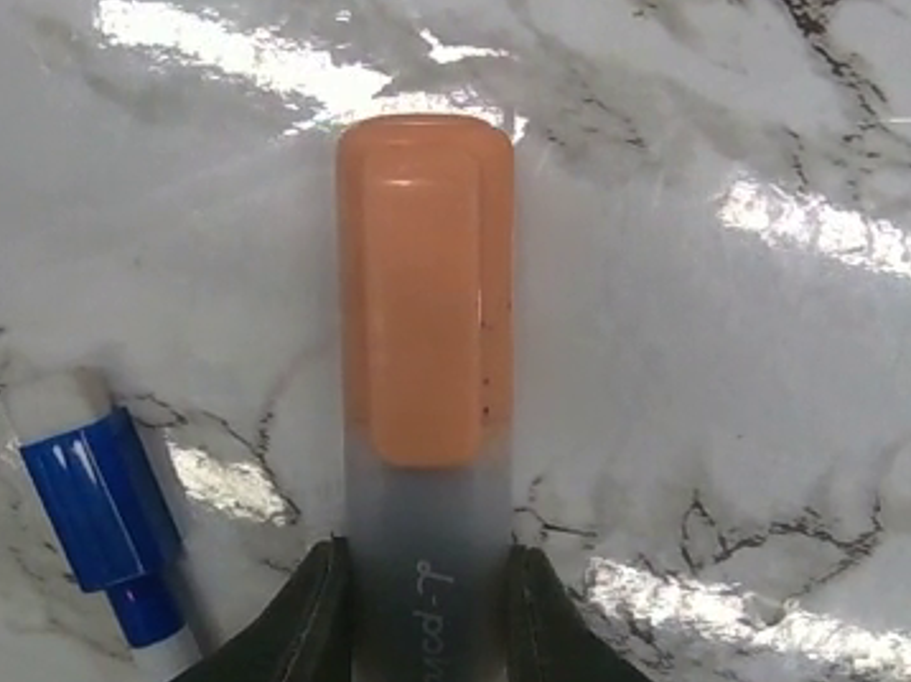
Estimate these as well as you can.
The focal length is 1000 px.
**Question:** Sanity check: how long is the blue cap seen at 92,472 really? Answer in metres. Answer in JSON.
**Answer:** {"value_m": 0.022}

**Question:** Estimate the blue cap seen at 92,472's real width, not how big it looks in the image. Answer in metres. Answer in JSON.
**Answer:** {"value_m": 0.015}

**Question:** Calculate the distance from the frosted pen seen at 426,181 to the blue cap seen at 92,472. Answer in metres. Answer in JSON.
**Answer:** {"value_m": 0.060}

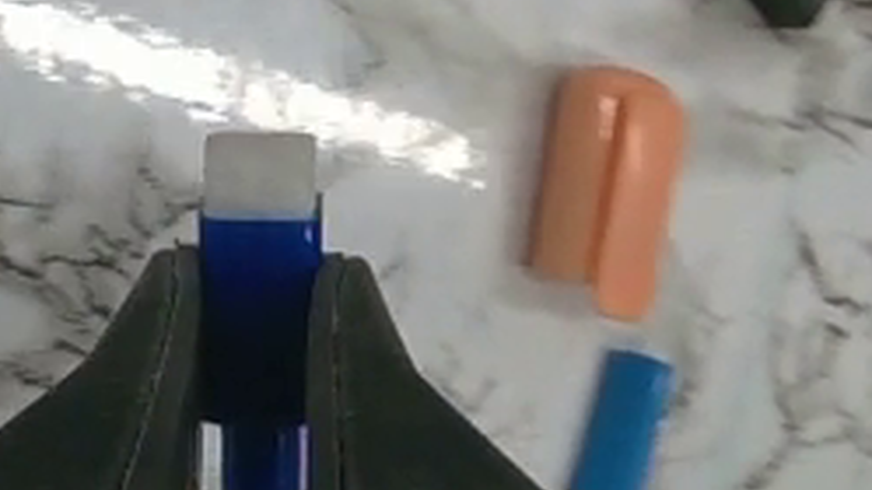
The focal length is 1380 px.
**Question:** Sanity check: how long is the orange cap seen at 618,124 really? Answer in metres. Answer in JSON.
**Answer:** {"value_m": 0.038}

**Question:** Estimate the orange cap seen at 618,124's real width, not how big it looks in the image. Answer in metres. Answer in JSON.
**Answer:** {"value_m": 0.023}

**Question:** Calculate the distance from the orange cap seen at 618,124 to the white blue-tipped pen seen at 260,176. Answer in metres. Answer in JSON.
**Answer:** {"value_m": 0.122}

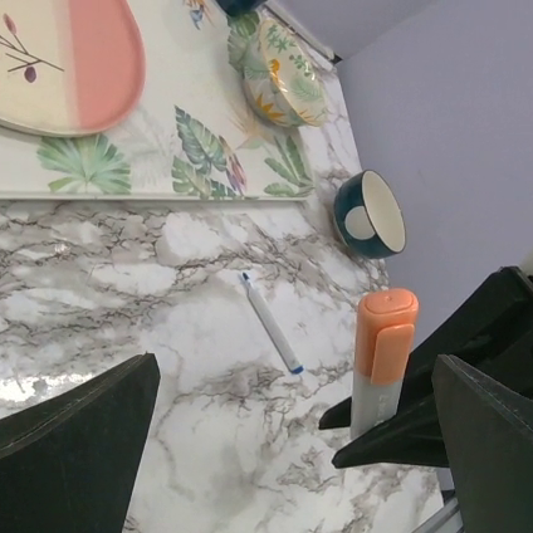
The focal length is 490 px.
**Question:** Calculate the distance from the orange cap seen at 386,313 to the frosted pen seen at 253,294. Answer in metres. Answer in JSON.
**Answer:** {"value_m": 0.296}

